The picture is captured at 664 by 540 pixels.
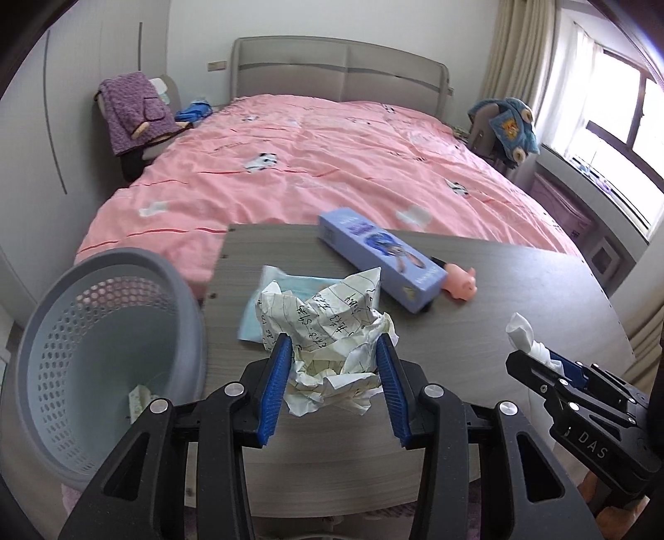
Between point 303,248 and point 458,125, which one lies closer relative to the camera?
point 303,248

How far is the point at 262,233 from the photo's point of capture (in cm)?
30.3

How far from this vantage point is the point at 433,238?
342mm

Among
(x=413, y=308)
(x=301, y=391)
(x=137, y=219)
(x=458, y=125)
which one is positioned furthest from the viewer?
(x=458, y=125)

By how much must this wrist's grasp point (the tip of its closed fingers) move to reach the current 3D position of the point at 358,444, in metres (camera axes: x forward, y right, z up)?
(0.032, 0.019, -0.084)

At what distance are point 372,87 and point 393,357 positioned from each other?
2304 mm

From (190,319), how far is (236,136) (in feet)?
2.799

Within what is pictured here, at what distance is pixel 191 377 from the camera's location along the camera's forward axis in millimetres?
157

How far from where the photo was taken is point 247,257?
0.897 ft

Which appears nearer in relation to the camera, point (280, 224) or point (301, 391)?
point (301, 391)

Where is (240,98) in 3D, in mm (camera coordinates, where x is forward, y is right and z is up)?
(1524, -732, 1459)

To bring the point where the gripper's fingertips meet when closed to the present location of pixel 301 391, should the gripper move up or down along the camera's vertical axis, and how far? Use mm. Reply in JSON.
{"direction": "down", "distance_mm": 18}

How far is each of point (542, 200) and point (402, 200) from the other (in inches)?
85.47

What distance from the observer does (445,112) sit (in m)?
1.888

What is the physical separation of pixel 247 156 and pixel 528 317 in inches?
29.27

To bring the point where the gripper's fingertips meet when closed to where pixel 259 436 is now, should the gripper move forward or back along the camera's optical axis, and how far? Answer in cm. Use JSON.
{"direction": "back", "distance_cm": 6.8}

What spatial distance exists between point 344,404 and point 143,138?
1.503 meters

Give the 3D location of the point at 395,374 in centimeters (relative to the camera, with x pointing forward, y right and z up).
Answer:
(8.9, 2.3, -3.3)

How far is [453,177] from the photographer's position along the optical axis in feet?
2.324

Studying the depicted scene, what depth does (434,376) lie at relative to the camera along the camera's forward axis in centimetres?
20.6

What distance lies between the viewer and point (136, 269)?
9.11 inches

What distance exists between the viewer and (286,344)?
108 millimetres

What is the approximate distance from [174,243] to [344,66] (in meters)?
2.072

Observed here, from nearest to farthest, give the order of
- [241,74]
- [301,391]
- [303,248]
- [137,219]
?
[301,391]
[303,248]
[137,219]
[241,74]

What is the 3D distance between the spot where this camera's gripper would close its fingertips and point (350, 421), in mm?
83

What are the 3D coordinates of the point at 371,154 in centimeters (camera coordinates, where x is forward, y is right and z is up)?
(71.5, 11.7, 39.9)

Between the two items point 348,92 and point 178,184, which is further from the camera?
point 348,92
